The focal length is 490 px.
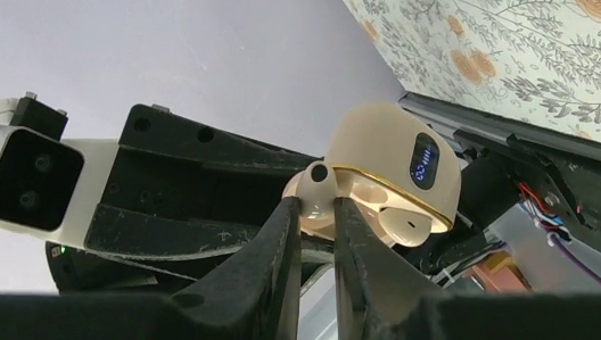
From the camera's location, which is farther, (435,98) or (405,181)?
(435,98)

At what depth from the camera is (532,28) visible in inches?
11.66

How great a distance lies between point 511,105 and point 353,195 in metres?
0.306

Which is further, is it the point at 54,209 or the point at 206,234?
the point at 54,209

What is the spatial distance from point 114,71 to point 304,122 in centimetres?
29.8

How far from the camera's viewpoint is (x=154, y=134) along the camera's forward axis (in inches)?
9.19

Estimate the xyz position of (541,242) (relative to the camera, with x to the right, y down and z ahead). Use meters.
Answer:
(0.309, 0.093, 0.621)

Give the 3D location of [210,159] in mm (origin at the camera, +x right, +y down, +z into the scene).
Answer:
(-40, -5, 223)

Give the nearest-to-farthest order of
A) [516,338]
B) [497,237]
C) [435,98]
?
[516,338] < [435,98] < [497,237]

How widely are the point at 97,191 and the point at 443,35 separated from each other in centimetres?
32.2

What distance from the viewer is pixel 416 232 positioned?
160mm

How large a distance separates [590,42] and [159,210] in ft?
0.791

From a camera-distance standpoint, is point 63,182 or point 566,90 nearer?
point 63,182

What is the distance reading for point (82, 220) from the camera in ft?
0.797

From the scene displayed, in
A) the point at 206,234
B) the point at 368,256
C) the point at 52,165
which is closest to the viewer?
the point at 368,256

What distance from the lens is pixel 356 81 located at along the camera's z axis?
78.8 centimetres

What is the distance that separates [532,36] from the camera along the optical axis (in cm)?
30.3

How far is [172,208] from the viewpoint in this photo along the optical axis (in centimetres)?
24.1

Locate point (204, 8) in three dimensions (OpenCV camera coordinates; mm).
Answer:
(-143, -242, 731)

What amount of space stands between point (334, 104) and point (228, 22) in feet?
0.683

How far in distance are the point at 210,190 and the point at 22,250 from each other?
684mm

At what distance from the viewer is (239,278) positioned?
8.7cm

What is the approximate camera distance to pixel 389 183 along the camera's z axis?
14.6cm
